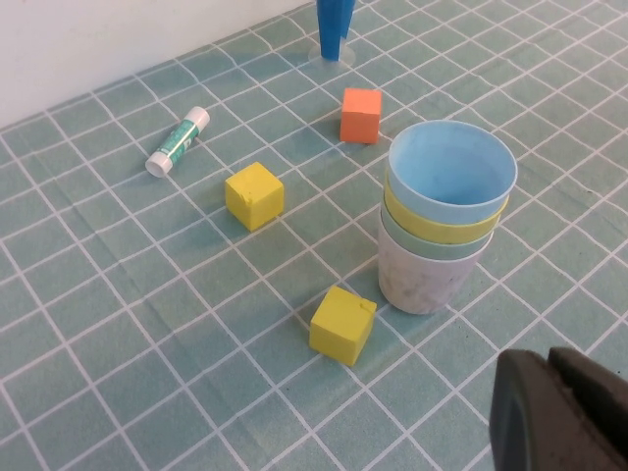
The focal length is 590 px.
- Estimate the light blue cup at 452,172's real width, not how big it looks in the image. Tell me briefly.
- Best guess: 7.3 centimetres.
